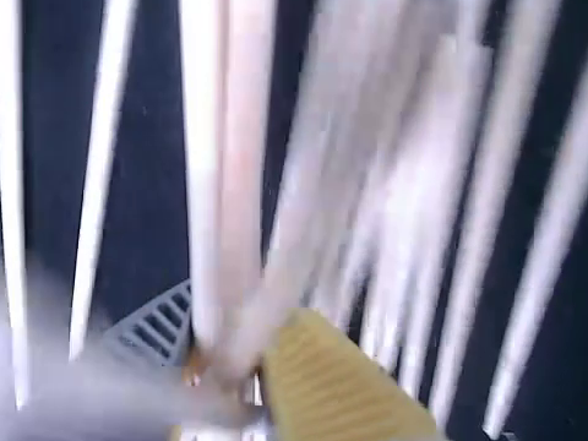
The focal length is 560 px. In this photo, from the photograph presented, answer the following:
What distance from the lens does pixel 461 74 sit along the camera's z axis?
0.155 meters

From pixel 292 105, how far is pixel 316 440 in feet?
0.308

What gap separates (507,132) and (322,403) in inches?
4.51

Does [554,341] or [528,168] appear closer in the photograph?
[528,168]

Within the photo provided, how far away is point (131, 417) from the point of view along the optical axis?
85 mm

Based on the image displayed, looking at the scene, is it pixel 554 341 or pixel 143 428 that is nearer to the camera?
pixel 143 428

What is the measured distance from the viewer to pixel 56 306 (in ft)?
0.626

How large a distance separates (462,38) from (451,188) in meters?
0.044

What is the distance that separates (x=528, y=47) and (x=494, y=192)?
0.046 meters

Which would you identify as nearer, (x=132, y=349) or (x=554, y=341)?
(x=132, y=349)

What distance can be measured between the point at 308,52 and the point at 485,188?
0.074 meters

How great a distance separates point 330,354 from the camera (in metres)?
0.103

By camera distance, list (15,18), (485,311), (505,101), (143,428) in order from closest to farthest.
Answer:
1. (143,428)
2. (15,18)
3. (505,101)
4. (485,311)

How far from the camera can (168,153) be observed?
0.164 m

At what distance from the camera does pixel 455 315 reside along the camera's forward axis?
211 mm

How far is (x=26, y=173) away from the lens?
162 millimetres

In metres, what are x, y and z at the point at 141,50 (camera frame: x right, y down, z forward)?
(-0.041, -0.046, 0.146)

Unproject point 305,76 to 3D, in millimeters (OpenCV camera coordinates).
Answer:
(3, -38, 149)

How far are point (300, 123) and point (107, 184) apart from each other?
0.063 metres

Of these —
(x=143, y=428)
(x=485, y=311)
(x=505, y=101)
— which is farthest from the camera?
(x=485, y=311)

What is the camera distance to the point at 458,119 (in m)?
0.161

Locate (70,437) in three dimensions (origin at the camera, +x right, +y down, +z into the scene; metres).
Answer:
(-0.032, 0.031, 0.079)

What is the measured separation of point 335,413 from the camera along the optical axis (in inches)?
3.51
